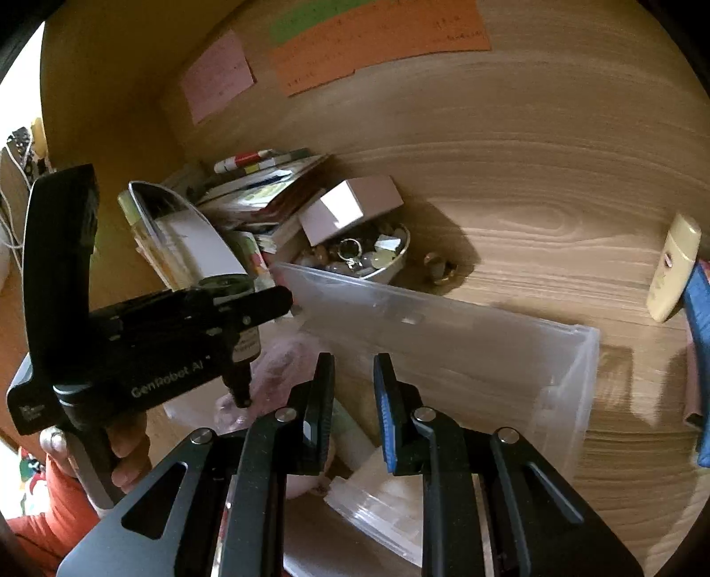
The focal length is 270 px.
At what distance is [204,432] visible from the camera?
2.59 inches

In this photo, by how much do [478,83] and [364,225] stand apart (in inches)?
6.45

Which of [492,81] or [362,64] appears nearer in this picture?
[492,81]

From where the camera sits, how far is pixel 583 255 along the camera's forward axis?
0.604 feet

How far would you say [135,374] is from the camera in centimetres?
7.1

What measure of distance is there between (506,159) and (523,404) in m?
0.187

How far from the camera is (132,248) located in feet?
1.026

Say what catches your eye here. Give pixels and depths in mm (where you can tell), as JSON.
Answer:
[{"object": "bin", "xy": [573, 391]}, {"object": "white box", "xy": [351, 209], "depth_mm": 208}, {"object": "bottle", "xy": [244, 342]}]

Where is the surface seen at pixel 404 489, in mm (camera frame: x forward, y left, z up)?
(89, -22, -79)

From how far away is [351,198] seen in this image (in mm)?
203

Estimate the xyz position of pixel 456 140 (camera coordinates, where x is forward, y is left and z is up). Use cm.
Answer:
(18.8, -8.8, 12.7)

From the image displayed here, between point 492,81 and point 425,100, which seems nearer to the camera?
point 492,81

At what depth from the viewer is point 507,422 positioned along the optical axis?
0.146 m

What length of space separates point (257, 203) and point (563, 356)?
23.7 cm

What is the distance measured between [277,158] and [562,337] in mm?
269

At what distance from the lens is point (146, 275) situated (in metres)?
0.339

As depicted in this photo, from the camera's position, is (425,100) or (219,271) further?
(219,271)

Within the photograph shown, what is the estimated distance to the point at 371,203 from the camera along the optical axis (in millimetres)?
216
